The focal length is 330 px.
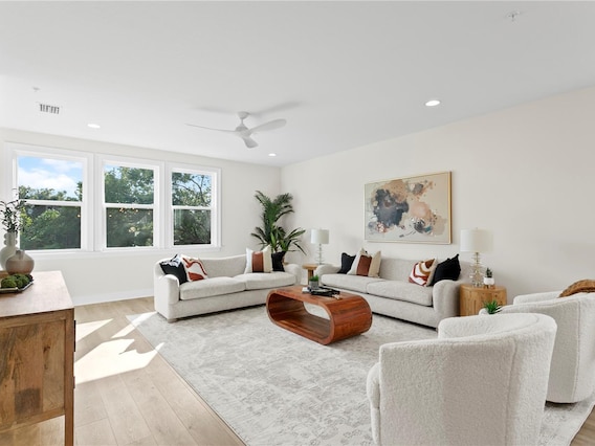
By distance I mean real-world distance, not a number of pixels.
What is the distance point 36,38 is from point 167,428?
3.00 m

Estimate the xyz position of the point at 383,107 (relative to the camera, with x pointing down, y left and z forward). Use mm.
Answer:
(-1400, -1047, 3991)

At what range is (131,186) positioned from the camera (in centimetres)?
591

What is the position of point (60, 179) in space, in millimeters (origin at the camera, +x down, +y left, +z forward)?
(-687, 3746, 5280)

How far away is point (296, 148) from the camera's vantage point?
5.95m

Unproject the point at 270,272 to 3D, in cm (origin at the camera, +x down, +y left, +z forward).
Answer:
(81, 43, 541)

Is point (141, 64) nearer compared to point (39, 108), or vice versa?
point (141, 64)

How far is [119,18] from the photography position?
2.32m

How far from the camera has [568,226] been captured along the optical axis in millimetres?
3557

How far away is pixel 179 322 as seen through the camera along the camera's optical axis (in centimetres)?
424

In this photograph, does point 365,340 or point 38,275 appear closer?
point 38,275

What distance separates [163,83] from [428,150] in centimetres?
364

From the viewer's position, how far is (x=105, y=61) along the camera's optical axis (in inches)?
114

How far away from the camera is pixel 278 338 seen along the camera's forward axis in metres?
3.63

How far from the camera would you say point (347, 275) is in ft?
17.0

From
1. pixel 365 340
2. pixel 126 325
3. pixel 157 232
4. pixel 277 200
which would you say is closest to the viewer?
pixel 365 340

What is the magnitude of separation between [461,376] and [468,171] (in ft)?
12.3

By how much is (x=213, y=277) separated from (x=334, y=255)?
2413 mm

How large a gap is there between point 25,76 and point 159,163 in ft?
9.58

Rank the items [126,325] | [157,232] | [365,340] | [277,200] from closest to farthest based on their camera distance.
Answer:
[365,340], [126,325], [157,232], [277,200]

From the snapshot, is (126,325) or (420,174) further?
(420,174)

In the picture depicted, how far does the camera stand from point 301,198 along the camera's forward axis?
284 inches

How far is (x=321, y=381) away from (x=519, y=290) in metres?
2.84
